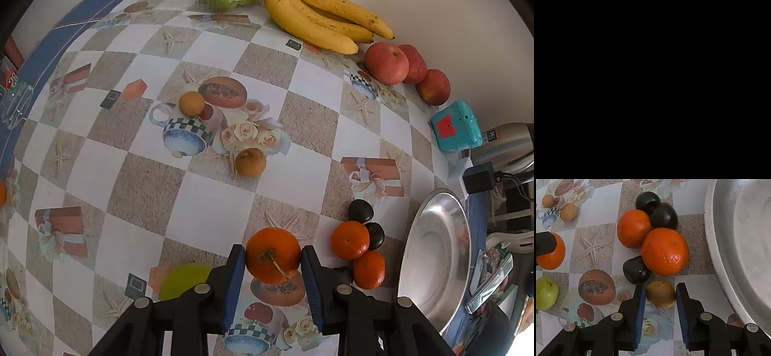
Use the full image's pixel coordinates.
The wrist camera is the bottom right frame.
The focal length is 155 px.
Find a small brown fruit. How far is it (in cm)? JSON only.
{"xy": [660, 293], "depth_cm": 12.4}
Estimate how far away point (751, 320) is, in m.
0.087
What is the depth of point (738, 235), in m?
0.136
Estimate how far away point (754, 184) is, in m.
0.145
